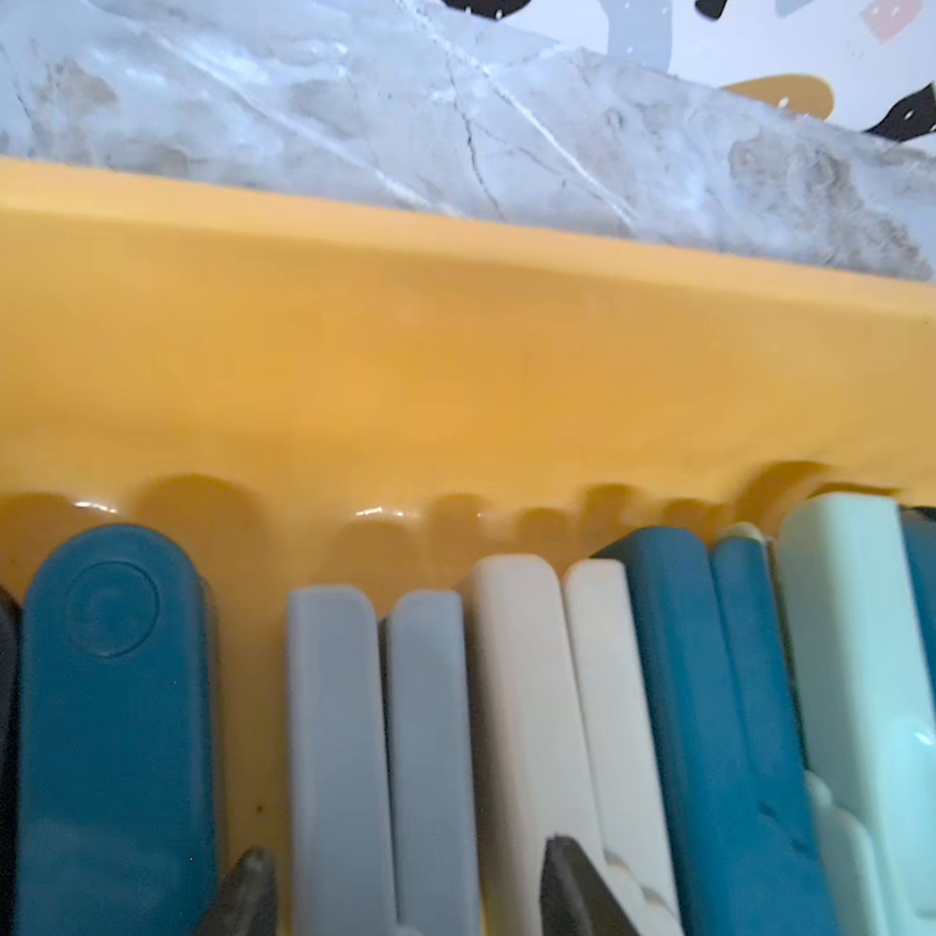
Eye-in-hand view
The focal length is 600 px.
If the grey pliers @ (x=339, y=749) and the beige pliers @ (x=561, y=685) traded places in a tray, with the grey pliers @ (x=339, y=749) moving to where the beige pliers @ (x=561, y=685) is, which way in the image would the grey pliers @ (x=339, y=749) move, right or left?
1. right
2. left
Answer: 1
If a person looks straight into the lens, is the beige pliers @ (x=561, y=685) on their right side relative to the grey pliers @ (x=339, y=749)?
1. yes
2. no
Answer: 2
